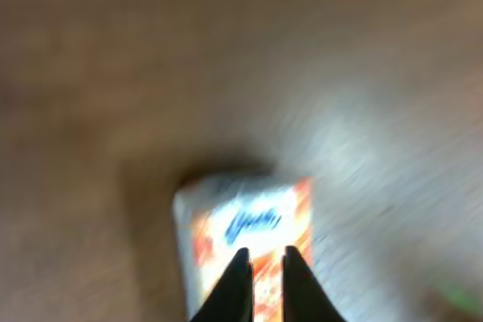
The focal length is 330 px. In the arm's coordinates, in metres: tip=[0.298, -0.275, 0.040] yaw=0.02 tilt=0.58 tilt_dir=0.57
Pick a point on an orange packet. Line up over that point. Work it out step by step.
Orange packet: at (240, 217)
Spot straight below the gripper: (230, 229)
Offset right in the picture ≈ 0.004 m
Offset up in the picture ≈ 0.004 m
Picture right, in the arm's axes = (cos(yaw), sin(yaw)) = (cos(0.02), sin(0.02)) = (1.000, 0.020)
Picture up, in the arm's axes = (-sin(yaw), cos(yaw)) = (-0.020, 1.000)
Move = offset right * picture right + offset up * picture up = 0.004 * (1.000, 0.020) + 0.004 * (-0.020, 1.000) = (0.004, 0.004) m
New position = tip + move = (0.298, -0.275) + (0.004, 0.004) = (0.302, -0.271) m
Length of the move = sqrt(0.004^2 + 0.004^2) = 0.006 m
Lined up already (within 0.02 m)? 0.006 < 0.02, so yes
